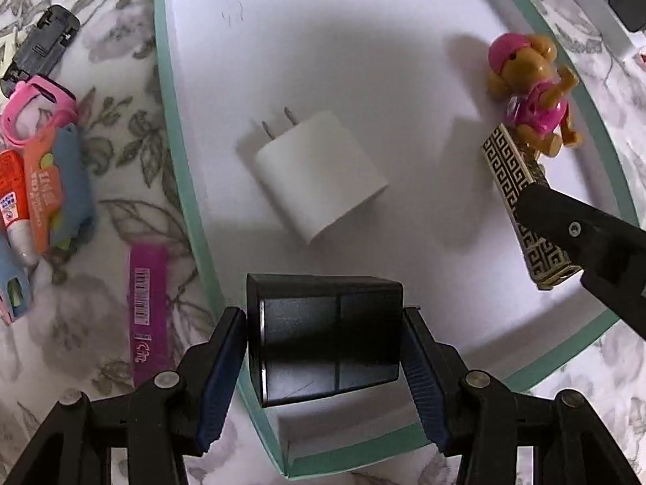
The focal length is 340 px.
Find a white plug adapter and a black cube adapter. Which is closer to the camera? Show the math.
White plug adapter: at (320, 175), depth ≈ 12.9 cm
Black cube adapter: at (326, 335), depth ≈ 9.9 cm
Comparison: 9.9 < 12.9
Closer: black cube adapter
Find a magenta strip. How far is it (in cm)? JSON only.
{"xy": [147, 307], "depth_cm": 13.6}
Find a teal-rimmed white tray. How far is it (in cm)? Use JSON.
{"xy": [165, 31], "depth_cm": 14.7}
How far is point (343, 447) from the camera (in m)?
0.12
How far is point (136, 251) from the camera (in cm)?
14.2
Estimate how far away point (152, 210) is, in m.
0.15
